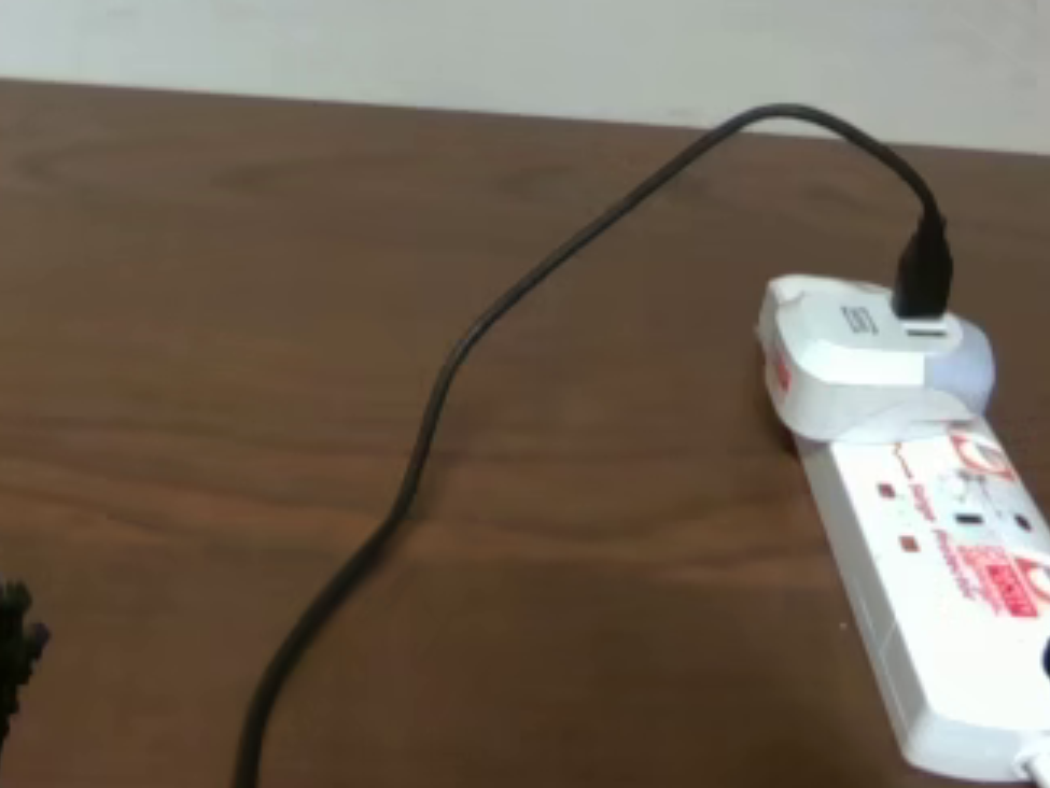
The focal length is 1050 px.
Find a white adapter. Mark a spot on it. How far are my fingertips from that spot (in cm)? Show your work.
Where the fingertips would meet: pixel (508, 654), depth ≈ 9.5 cm
White adapter: pixel (954, 566), depth ≈ 28.9 cm
Forward = object depth - fingertip depth = 28.9 - 9.5 = 19.4 cm
Right of the fingertips ≈ 12.3 cm
Down from the fingertips ≈ 4.7 cm
Straight-line distance = sqrt(forward^2 + right^2 + down^2) = sqrt(19.4^2 + 12.3^2 + 4.7^2) = 23.4 cm
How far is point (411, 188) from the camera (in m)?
0.525
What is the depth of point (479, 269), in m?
0.462
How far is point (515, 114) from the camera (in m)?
0.615
